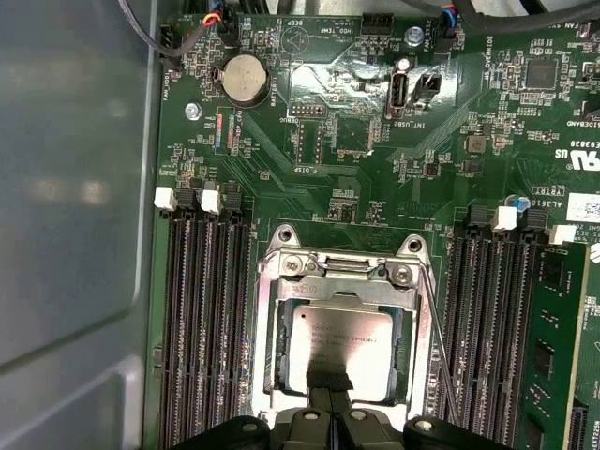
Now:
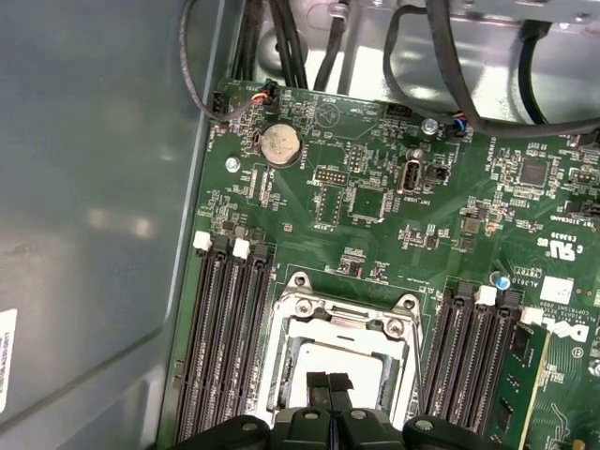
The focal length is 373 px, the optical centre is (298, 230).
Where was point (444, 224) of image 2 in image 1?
[445, 147]
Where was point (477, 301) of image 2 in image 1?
[495, 227]
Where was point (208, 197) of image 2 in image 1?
[170, 153]
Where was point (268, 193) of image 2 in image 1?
[237, 139]
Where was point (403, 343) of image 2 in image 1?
[414, 292]
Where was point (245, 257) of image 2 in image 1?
[216, 211]
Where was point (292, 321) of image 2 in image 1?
[281, 281]
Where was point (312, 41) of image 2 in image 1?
out of view
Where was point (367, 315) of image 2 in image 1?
[367, 264]
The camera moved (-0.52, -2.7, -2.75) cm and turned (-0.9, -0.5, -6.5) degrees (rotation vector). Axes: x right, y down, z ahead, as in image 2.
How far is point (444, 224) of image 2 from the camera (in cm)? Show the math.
Match in image 1: (445, 147)
Lens distortion: small
Without the rotation = (445, 147) rotated by (0.9, 0.5, 6.5) degrees = (458, 158)
Parallax in y = 158 − 224 = -66 px
Pixels from centre = 158 − 230 = -72 px
Depth = (focal length × move down − pixels from centre × move ahead) ÷ parallax = (373 × (-2.7) − (-72) × (-2.75)) ÷ (-66) = (-1007.1 − 198) ÷ (-66) = -1205.1 ÷ (-66) = 18.3 cm
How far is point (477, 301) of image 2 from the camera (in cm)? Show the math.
Match in image 1: (495, 227)
Lens distortion: small
Without the rotation = (495, 227) rotated by (0.9, 0.5, 6.5) degrees = (499, 244)
Parallax in y = 244 − 301 = -57 px
Pixels from centre = 244 − 230 = 14 px
Depth = (focal length × move down − pixels from centre × move ahead) ÷ parallax = (373 × (-2.7) − 14 × (-2.75)) ÷ (-57) = (-1007.1 − (-38.5)) ÷ (-57) = -968.6 ÷ (-57) = 17.0 cm
